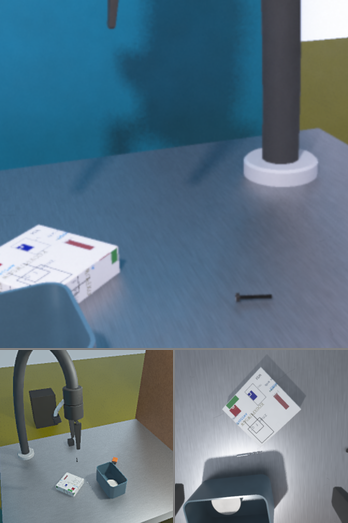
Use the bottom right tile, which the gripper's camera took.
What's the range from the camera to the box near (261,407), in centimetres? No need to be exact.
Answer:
32 cm
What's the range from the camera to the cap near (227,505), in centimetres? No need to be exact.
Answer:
37 cm
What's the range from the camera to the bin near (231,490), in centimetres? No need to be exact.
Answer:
33 cm
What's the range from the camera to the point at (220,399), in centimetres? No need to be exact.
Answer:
35 cm
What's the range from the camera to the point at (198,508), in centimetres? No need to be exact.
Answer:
37 cm
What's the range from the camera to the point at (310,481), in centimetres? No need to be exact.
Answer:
37 cm
